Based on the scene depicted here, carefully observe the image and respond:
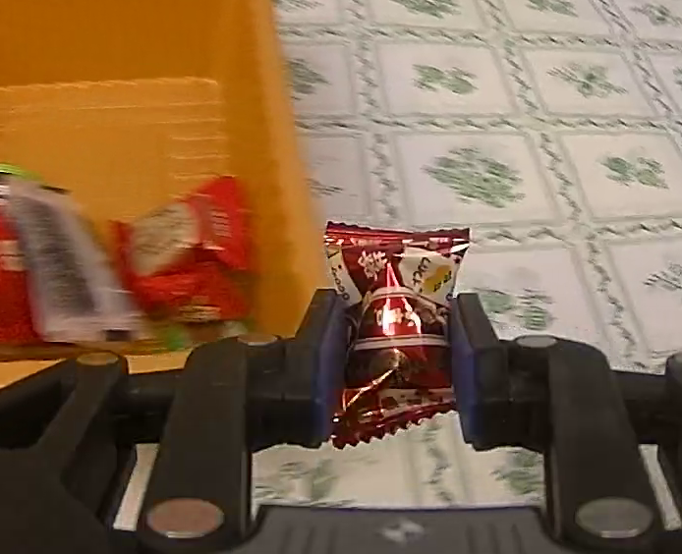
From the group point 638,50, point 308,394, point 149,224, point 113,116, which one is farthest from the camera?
point 638,50

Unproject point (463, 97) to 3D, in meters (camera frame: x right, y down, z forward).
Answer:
(0.075, -0.109, 0.435)

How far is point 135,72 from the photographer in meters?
0.416

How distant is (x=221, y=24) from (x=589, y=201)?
0.234 m

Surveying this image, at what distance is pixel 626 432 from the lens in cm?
7.9

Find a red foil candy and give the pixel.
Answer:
(396, 329)

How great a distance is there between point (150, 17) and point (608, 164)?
0.282 metres

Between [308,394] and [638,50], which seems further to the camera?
[638,50]

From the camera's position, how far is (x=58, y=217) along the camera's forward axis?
30.8 centimetres

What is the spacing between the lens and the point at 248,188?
1.127 ft

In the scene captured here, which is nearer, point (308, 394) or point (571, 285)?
point (308, 394)

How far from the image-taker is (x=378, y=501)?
0.278 m

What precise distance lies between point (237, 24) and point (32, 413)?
34.8 centimetres

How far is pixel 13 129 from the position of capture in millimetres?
386

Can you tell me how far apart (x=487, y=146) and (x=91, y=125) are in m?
0.227

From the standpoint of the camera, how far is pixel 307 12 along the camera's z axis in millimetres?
476

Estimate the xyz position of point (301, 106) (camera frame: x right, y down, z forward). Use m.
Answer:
(-0.024, -0.099, 0.421)

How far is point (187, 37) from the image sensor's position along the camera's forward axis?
0.409 meters
